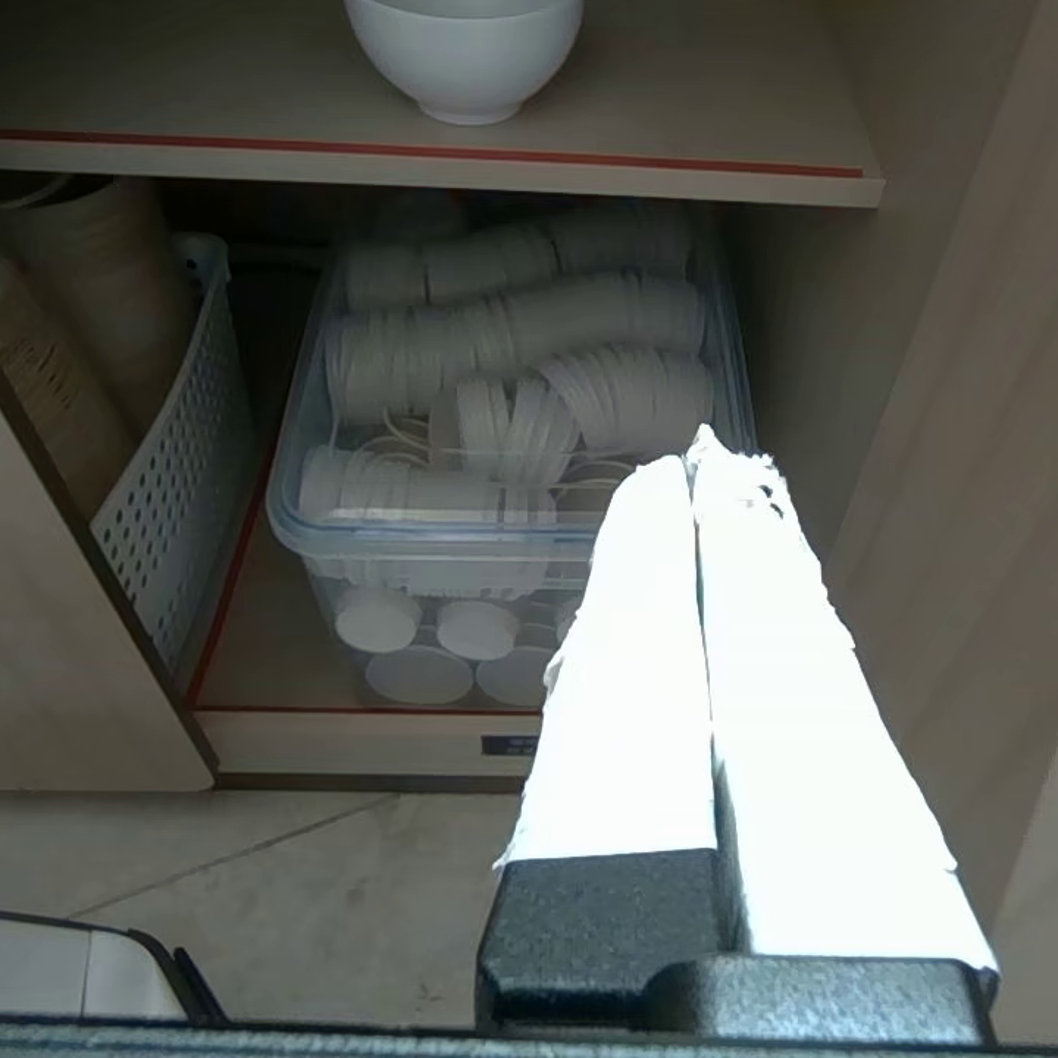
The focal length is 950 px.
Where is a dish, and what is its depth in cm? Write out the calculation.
Pixel: (463, 55)
Opposite edges: (371, 63), (563, 63)
Size in pixels = 563 − 371 = 192 px
Physical size ≈ 9.1 cm
Depth = focal length × physical size ÷ size in pixels = 950 × 9.1 ÷ 192 = 45.0 cm
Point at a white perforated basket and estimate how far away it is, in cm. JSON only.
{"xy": [177, 443], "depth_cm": 67.6}
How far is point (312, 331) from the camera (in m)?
0.658
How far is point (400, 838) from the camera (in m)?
0.745
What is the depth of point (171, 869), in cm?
71.7
